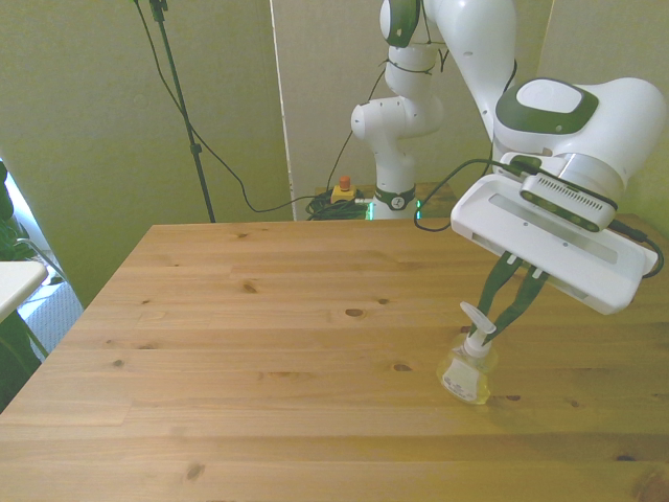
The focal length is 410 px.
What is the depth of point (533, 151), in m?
0.497
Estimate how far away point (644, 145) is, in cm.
43.8
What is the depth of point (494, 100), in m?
0.638
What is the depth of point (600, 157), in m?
0.432
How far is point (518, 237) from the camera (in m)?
0.446
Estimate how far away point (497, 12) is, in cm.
58.4
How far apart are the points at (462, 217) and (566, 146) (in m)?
0.137
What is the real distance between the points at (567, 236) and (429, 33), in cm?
50.6
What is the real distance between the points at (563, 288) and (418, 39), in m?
0.552
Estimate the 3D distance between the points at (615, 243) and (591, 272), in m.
0.041
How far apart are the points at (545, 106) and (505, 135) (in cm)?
5.2
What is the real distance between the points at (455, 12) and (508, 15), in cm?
7.5
